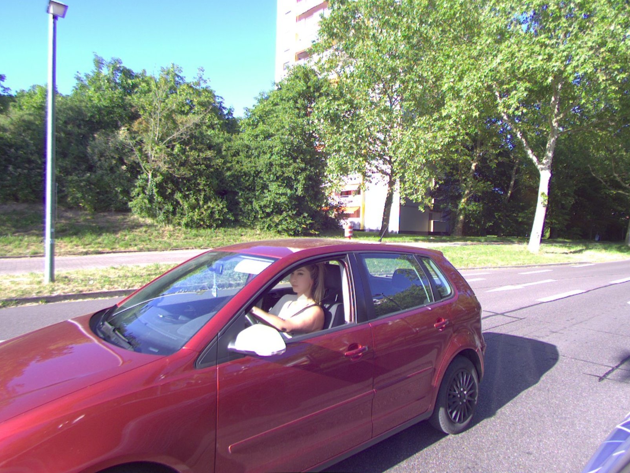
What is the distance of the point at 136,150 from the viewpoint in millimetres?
19587

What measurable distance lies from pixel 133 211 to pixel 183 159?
3.52 metres

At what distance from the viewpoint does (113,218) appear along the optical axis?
60.2 ft

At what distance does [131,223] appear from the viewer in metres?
18.3

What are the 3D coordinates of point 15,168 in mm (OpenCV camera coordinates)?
(-13638, -3006, 17799)

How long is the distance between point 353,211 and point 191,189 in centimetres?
2975

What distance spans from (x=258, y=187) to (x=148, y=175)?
19.1ft

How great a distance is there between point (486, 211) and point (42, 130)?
35508 millimetres

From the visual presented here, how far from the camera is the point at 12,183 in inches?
687

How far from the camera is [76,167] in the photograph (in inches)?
748

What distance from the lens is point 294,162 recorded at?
881 inches

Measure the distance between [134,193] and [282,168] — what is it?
7.98 meters

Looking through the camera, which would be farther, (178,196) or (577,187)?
(577,187)

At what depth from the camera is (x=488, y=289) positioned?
10.7 metres

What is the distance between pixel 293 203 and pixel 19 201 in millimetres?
13251

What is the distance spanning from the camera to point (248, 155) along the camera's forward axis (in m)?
22.9

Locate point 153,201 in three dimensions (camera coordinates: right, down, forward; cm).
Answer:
(-811, -171, 1960)

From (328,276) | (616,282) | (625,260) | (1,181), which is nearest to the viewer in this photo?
(328,276)

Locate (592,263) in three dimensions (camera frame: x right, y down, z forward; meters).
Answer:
(14.20, 1.30, 20.03)

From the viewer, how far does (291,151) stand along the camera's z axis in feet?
75.7

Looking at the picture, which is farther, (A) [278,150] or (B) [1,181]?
(A) [278,150]

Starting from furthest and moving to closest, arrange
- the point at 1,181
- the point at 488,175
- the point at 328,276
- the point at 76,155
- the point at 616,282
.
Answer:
the point at 488,175, the point at 76,155, the point at 1,181, the point at 616,282, the point at 328,276

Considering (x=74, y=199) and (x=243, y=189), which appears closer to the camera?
(x=74, y=199)
